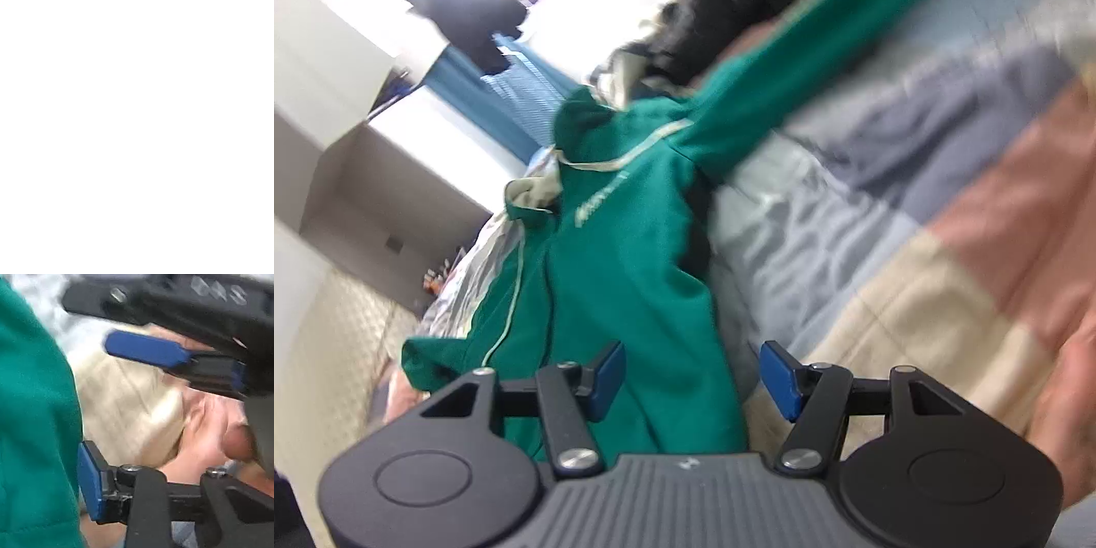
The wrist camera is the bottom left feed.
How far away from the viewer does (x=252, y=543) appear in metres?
0.072

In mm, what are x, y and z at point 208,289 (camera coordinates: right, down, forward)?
(28, -43, 136)

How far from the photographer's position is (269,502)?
92 mm

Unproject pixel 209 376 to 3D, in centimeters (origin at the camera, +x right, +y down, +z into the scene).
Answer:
(4.2, -1.9, 21.6)

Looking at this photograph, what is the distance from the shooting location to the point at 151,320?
154 mm

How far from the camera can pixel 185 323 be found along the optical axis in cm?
14.9

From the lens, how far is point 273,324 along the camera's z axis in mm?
130

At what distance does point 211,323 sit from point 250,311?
1.7cm

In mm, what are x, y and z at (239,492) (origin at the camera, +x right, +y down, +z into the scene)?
(28, 22, 98)

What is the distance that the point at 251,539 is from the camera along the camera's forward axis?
74 millimetres

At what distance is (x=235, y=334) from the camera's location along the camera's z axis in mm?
144

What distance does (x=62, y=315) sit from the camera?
13.74 inches

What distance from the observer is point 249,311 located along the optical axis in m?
0.132
